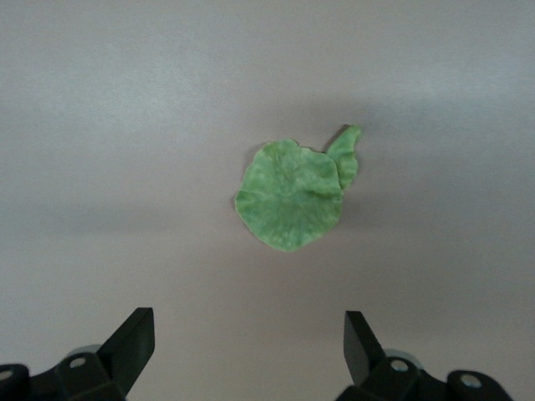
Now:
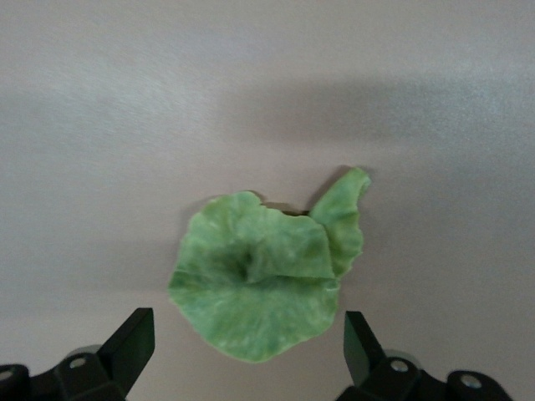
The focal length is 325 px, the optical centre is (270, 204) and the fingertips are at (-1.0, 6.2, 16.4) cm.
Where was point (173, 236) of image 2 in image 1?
[241, 166]
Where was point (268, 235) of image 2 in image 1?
[301, 164]
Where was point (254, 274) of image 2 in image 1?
[291, 190]
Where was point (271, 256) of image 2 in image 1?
[302, 178]
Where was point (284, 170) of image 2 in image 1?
[310, 127]
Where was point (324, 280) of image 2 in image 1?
[333, 195]
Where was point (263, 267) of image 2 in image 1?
[297, 185]
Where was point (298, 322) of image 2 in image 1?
[316, 223]
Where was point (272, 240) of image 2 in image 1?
[303, 167]
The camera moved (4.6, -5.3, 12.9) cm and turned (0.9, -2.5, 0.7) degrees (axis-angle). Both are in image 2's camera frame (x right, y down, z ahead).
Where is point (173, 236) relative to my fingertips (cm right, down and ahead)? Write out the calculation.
Match in image 1: (241, 166)
Lens distortion: small
Without the rotation = (241, 166) rotated by (-0.9, 2.5, -0.7) degrees = (255, 172)
Shift in x = 255 - 173 = 82 px
Pixels from centre = 255 - 270 = -15 px
Depth = (focal length * move right - pixels from centre * move ahead) / shift = (325 * 4.6 - (-15) * 12.9) / 82 = (1495 - (-193.5)) / 82 = 1688.5 / 82 = 20.6 cm
Right of the camera = (x - centre x) * depth / focal length = (173 - 270) * 20.6 / 325 = -6.1 cm
Down from the camera = (y - centre y) * depth / focal length = (236 - 204) * 20.6 / 325 = 2.0 cm
From the fingertips = (right, down, depth) - fingertips = (-6.1, 2.0, 20.6) - (-1.0, 6.2, 16.4) = (-5.1, -4.2, 4.2) cm
Is that point where the fingertips would close? no
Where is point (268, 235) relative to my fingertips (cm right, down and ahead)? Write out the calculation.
Match in image 1: (301, 164)
Lens distortion: small
Without the rotation = (301, 164) rotated by (-0.9, 2.5, -0.7) degrees = (315, 169)
Shift in y = 169 - 235 = -66 px
Pixels from centre = 169 - 204 = -35 px
Depth = (focal length * move down - pixels from centre * move ahead) / shift = (325 * (-5.3) - (-35) * 12.9) / (-66) = (-1722.5 - (-451.5)) / (-66) = -1271 / (-66) = 19.3 cm
Right of the camera = (x - centre x) * depth / focal length = (268 - 270) * 19.3 / 325 = -0.1 cm
Down from the camera = (y - centre y) * depth / focal length = (235 - 204) * 19.3 / 325 = 1.8 cm
From the fingertips = (right, down, depth) - fingertips = (-0.1, 1.8, 19.3) - (-1.0, 6.2, 16.4) = (0.9, -4.4, 2.9) cm
Is that point where the fingertips would close? no
